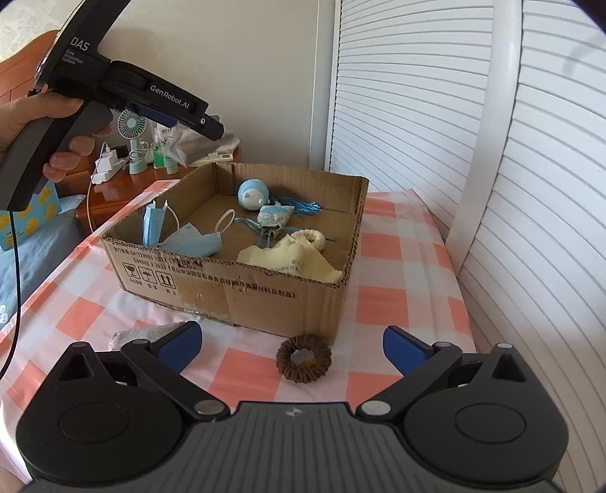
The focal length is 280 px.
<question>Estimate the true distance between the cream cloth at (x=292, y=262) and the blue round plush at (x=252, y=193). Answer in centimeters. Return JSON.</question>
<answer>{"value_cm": 16}</answer>
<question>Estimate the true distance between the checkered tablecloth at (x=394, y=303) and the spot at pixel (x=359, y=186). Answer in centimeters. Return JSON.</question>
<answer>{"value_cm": 19}</answer>
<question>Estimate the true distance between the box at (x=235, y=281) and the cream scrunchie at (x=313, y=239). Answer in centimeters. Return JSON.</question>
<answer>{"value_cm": 14}</answer>
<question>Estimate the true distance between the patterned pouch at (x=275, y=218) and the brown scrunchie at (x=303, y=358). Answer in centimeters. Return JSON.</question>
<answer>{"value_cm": 19}</answer>
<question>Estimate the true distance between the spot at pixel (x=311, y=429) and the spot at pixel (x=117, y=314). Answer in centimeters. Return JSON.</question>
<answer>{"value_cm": 30}</answer>
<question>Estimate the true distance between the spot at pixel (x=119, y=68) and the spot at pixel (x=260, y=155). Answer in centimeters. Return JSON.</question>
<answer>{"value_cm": 94}</answer>
